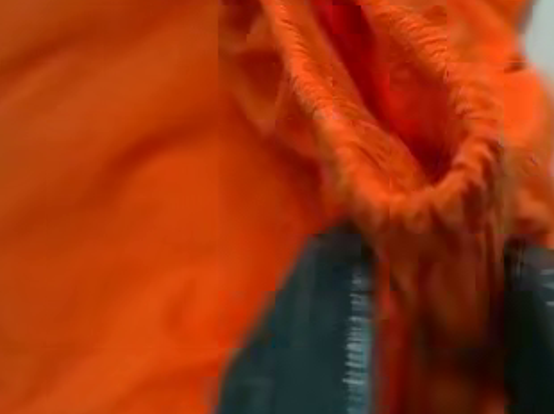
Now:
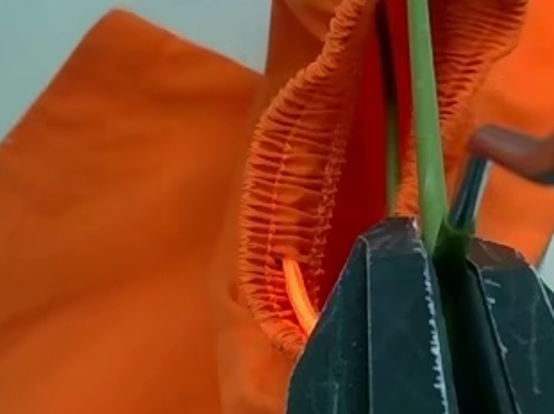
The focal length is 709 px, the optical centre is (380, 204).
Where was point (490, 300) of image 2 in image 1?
on the gripper
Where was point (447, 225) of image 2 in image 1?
on the gripper
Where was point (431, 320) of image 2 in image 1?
on the gripper
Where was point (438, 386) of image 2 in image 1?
on the gripper
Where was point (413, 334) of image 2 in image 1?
on the gripper
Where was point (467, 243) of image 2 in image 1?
on the gripper
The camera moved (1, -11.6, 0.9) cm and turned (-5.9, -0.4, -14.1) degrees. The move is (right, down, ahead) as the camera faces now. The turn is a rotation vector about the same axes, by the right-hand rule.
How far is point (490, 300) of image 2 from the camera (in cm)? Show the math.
Same point in image 1: it moves with the camera, so can't triangulate
Depth by eye ≈ 7.2 cm
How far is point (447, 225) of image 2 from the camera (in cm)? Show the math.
Same point in image 1: it moves with the camera, so can't triangulate
Depth by eye ≈ 8.6 cm
